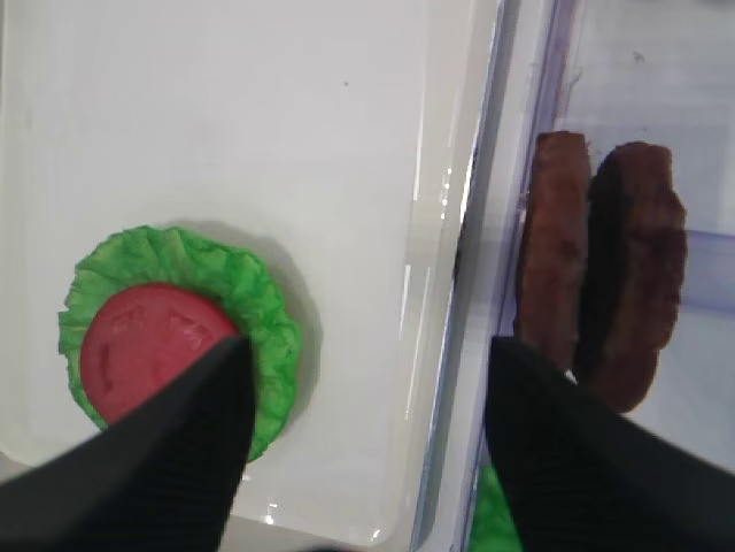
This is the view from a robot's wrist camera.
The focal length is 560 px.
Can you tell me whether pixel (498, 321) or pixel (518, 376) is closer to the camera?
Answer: Pixel (518, 376) is the nearer one.
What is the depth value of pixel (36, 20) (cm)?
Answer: The depth is 27.7 centimetres.
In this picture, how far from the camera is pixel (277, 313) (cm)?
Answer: Pixel (277, 313) sits about 25.5 centimetres away.
